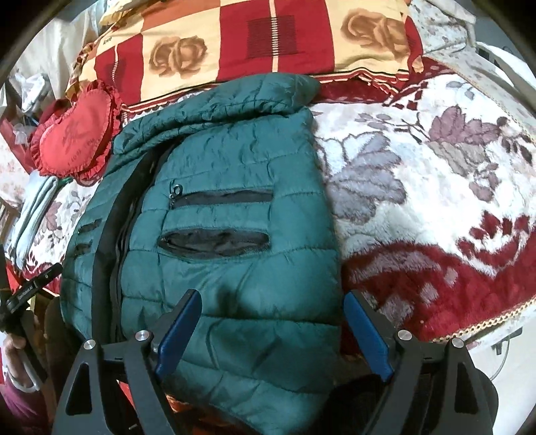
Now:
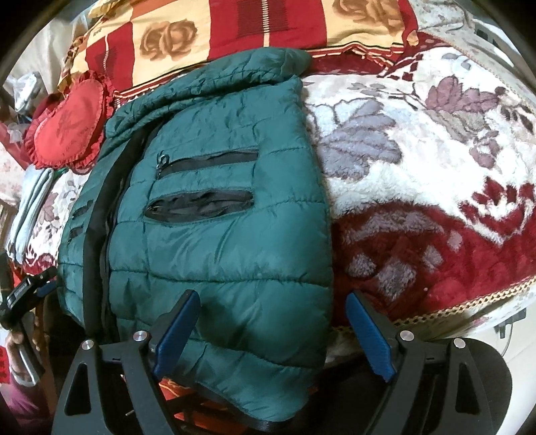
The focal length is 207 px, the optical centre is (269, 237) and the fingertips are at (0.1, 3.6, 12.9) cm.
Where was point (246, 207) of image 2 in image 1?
[263, 250]
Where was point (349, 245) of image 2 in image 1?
[355, 284]
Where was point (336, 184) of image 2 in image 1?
[345, 226]
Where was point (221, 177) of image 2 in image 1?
[237, 216]
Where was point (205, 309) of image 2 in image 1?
[224, 342]
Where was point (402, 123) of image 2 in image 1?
[407, 159]
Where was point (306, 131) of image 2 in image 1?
[318, 171]
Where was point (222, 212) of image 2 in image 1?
[240, 253]
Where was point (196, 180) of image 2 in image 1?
[212, 217]
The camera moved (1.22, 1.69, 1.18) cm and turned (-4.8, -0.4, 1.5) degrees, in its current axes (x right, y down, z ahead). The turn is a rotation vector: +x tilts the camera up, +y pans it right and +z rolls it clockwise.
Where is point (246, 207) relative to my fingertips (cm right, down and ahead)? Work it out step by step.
Match in image 1: (263, 250)
Lens distortion: small
Corrected for the turn = (263, 250) rotated by (4.8, 0.4, -1.5) degrees = (265, 233)
Shift in y = 233 − 207 = 26 px
Pixels from centre = 233 − 237 = -4 px
Depth = (focal length × move down − pixels from centre × move ahead) / shift = (207 × 1.69 − (-4) × 1.18) / 26 = (349.83 − (-4.72)) / 26 = 354.55 / 26 = 13.6 cm
Right of the camera = (x − centre x) × depth / focal length = (246 − 269) × 13.6 / 207 = -1.5 cm
Down from the camera = (y − centre y) × depth / focal length = (207 − 237) × 13.6 / 207 = -2.0 cm
Offset = (right, down, depth) − fingertips = (-1.5, -2.0, 13.6) − (0.1, 3.6, 12.9) = (-1.6, -5.6, 0.7) cm
Between the fingers? no
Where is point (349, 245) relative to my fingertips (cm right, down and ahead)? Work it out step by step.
Match in image 1: (355, 284)
Lens distortion: too large to triangulate
Estimated depth ≈ 14.1 cm
Right of the camera ≈ 5.7 cm
Down from the camera ≈ 0.6 cm
Offset = (right, down, depth) − fingertips = (5.7, 0.6, 14.1) − (0.1, 3.6, 12.9) = (5.6, -3.0, 1.2) cm
Between the fingers? no
